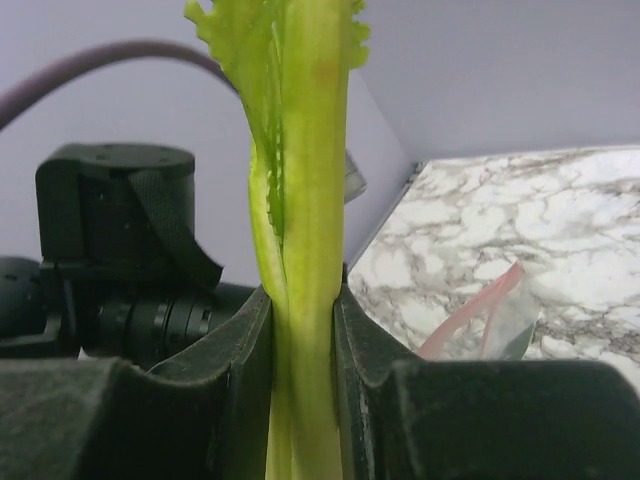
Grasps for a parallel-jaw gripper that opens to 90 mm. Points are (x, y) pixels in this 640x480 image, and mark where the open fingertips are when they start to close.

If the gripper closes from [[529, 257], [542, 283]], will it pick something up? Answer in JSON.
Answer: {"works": false, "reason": "misses"}

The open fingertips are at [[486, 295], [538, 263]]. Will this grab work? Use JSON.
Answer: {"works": true}

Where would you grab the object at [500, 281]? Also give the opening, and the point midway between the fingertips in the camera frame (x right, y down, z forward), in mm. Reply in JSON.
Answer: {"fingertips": [[505, 262], [522, 295]], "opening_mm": 62, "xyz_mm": [259, 49, 530]}

